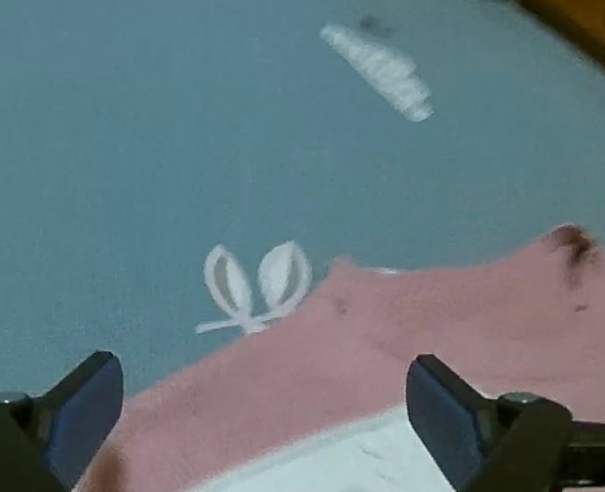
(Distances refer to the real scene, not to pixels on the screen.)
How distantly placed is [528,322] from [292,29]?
0.305 m

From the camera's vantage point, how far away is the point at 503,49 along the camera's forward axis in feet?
2.308

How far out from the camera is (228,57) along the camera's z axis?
41.7 cm

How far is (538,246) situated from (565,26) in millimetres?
674

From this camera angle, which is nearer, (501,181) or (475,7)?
(501,181)

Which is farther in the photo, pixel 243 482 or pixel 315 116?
pixel 315 116

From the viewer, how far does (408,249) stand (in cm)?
32.3

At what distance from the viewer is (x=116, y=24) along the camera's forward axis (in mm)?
397

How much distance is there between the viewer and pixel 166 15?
43.5 centimetres

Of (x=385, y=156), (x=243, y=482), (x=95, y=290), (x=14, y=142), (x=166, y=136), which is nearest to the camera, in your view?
(x=243, y=482)

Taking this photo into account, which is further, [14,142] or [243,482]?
[14,142]

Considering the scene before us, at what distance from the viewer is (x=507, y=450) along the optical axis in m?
0.085

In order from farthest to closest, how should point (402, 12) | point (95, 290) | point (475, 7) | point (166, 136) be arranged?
point (475, 7) > point (402, 12) > point (166, 136) > point (95, 290)

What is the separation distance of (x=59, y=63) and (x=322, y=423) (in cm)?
24.7

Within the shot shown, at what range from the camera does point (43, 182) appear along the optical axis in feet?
0.852

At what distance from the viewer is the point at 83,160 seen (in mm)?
282

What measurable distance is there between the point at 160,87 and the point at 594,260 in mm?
284

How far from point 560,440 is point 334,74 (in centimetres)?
39.8

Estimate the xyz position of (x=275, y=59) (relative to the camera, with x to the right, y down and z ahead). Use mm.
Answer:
(-19, -130, 440)

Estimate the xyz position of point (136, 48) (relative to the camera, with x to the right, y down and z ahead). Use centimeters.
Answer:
(-10.3, -12.3, 38.0)

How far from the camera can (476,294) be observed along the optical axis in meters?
0.309

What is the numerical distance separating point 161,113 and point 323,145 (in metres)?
0.096

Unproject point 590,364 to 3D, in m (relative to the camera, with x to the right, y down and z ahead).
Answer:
(0.145, 0.060, 0.298)
